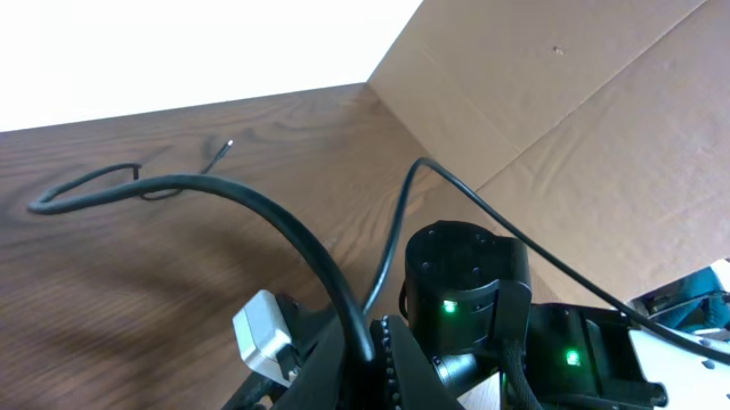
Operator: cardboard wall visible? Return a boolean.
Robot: True
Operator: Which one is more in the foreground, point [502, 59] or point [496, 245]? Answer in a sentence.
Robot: Comparing point [502, 59] with point [496, 245], the nearer to the camera is point [496, 245].
